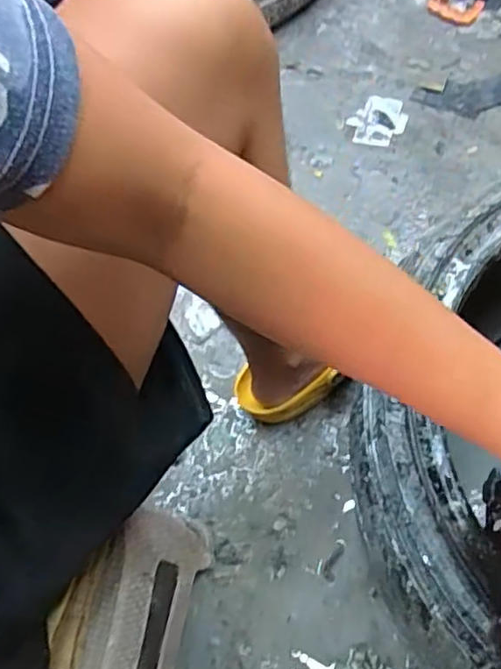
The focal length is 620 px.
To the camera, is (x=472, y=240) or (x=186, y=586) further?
(x=186, y=586)

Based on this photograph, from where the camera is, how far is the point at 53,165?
0.24 metres

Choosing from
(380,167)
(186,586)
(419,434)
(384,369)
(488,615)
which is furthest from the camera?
(380,167)

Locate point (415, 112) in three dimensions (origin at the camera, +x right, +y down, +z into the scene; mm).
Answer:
(273, -354, 987)

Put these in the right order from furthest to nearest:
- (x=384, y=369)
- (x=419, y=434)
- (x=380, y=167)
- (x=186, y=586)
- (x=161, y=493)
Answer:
(x=380, y=167)
(x=161, y=493)
(x=186, y=586)
(x=419, y=434)
(x=384, y=369)

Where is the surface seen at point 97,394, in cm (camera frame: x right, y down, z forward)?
(-8.8, 3.8, 40.7)

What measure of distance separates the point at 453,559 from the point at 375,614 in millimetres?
236

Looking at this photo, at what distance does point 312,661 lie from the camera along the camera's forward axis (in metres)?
0.59

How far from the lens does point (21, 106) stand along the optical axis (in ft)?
0.76

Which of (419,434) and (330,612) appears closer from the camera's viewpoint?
(419,434)

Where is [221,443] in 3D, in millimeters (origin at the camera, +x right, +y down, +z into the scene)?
(-26, 126, 726)

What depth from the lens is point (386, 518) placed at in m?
0.43

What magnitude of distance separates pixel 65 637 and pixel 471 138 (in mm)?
839

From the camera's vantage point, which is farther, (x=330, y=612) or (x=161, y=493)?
(x=161, y=493)

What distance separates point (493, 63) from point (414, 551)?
908 millimetres

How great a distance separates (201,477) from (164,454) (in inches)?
11.24

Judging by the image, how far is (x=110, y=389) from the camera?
410 millimetres

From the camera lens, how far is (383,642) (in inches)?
22.74

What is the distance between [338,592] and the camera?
0.62m

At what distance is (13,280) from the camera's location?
378mm

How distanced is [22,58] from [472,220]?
423 mm

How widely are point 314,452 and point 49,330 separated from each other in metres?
0.39

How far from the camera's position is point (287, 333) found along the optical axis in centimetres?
31.0
